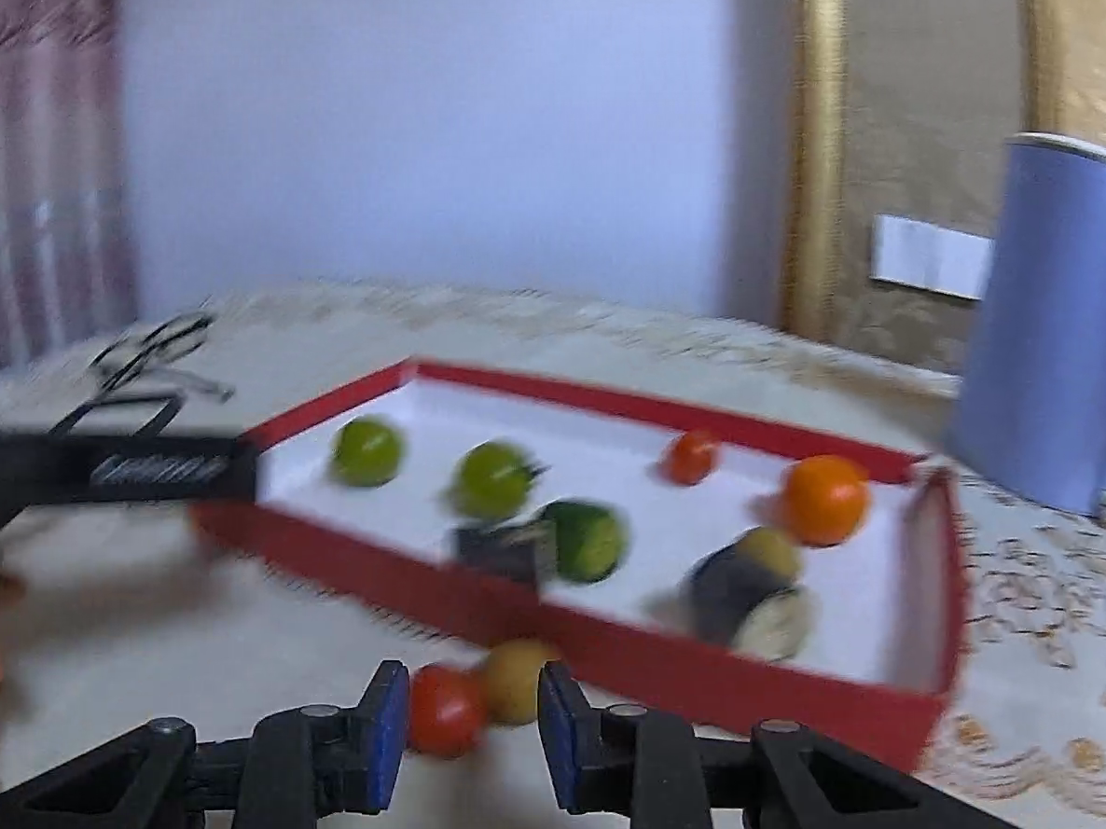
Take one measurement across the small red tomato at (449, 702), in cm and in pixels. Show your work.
Real size ≈ 2.6 cm
Edge pixels: (446, 758), (451, 667)
Apparent size = √((451 − 446)² + (758 − 667)²) = 91 px
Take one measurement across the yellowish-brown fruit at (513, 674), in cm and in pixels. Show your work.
Real size ≈ 2.7 cm
Edge pixels: (498, 726), (524, 640)
Apparent size = √((524 − 498)² + (726 − 640)²) = 90 px
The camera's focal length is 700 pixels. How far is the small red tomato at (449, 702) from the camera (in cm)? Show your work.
Depth = focal length × real size / apparent size = 700 × 2.6 / 91 = 20.0 cm
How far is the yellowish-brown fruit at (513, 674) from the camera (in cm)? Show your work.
Depth = focal length × real size / apparent size = 700 × 2.7 / 90 = 21.0 cm
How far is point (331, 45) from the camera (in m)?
0.959
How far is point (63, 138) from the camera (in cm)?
104.5
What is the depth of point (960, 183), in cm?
68.2
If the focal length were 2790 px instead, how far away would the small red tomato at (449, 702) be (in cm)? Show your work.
Depth = focal length × real size / apparent size = 2790 × 2.6 / 91 = 79.7 cm
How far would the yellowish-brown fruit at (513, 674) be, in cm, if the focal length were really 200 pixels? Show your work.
Depth = focal length × real size / apparent size = 200 × 2.7 / 90 = 6.0 cm
